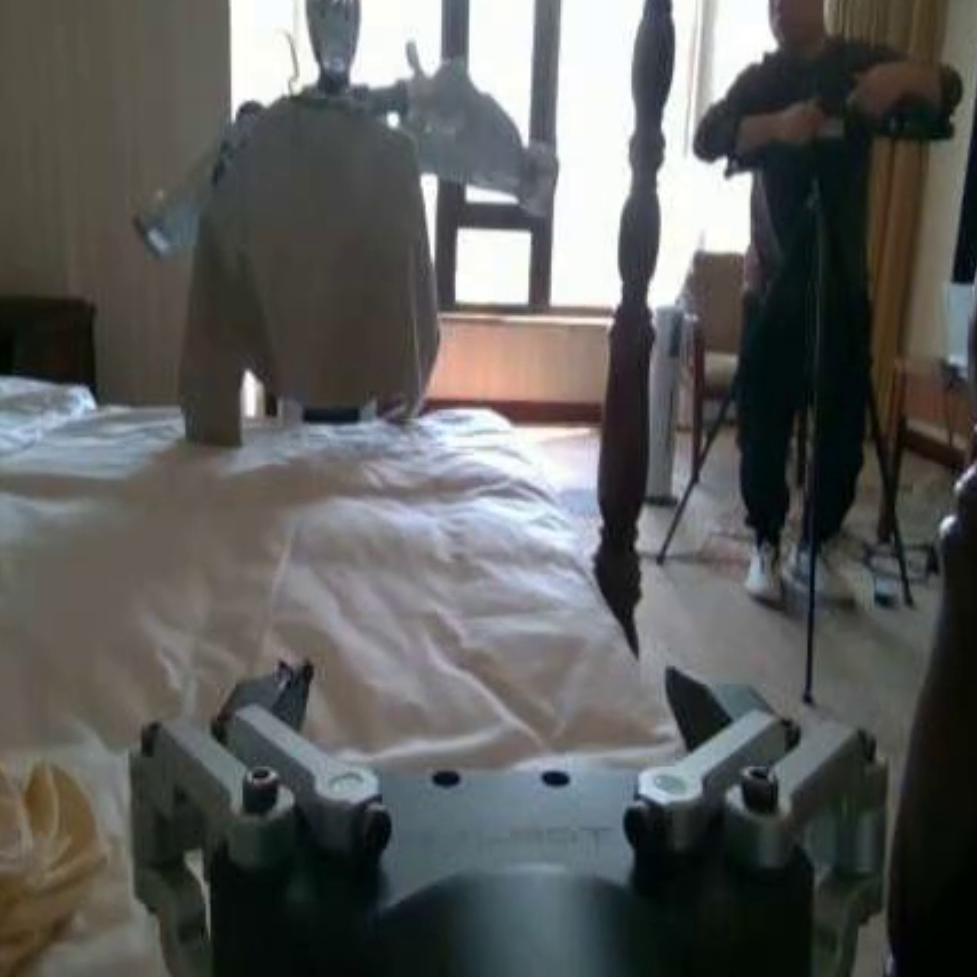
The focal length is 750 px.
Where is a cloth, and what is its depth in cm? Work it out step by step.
Position in the image: (312, 296)
Edge pixels: (193, 271), (431, 271)
Span in pixels = 431 - 193 = 238 px
Physical span: about 48.8 cm
Depth = focal length * physical span / span in pixels = 750 * 48.8 / 238 = 153.8 cm
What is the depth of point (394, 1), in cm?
442.6
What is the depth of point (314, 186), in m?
1.52
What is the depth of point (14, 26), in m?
3.22
